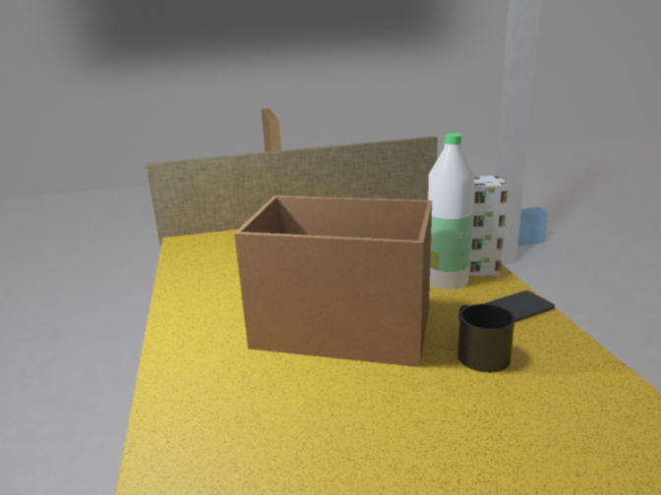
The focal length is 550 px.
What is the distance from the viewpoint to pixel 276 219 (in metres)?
1.065

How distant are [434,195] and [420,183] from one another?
0.512m

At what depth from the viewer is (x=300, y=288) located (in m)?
0.897

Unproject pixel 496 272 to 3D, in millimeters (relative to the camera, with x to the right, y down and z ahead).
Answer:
(355, 54, 1195)

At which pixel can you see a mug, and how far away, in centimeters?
(485, 343), 86.3 centimeters

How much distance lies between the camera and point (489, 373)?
0.881 metres

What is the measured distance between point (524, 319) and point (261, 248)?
507 mm

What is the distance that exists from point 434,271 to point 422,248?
0.341 metres

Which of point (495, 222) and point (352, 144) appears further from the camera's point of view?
point (352, 144)

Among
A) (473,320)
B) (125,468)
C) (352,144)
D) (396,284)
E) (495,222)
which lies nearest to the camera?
(125,468)

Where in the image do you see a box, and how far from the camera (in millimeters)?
[488, 226], 1155 millimeters

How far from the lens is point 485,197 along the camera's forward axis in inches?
44.52

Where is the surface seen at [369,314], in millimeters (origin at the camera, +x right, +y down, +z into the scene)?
(62, 108, 886)

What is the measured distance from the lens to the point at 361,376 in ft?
2.906

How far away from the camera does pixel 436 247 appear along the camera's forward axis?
44.30 inches

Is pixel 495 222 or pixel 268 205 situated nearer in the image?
pixel 268 205

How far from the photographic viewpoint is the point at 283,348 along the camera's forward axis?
95.2 cm

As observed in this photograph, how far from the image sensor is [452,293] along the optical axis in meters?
1.134

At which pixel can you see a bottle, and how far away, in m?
(450,216), 1.087 m

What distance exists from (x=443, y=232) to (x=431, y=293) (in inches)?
5.10
